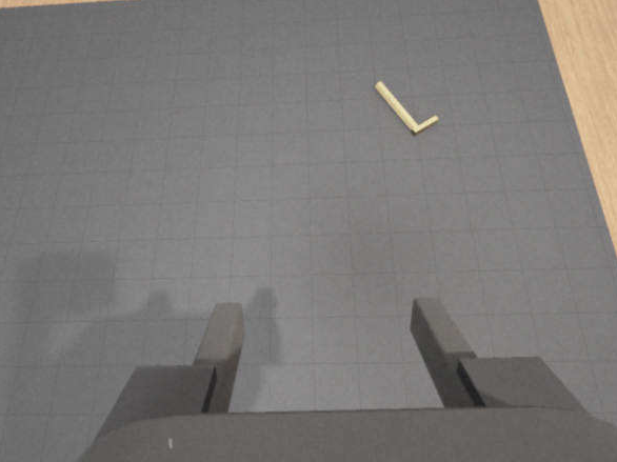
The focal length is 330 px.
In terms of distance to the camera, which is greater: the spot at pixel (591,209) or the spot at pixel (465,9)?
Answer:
The spot at pixel (465,9).
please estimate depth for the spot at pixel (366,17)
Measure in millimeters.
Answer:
About 357 millimetres.
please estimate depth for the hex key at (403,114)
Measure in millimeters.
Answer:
About 316 millimetres.
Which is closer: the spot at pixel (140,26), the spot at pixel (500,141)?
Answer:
The spot at pixel (500,141).
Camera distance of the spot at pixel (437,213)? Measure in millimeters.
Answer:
About 297 millimetres.
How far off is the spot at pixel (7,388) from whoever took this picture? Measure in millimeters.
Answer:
About 272 millimetres.
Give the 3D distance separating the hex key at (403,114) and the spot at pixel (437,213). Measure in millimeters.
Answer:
About 101 millimetres.
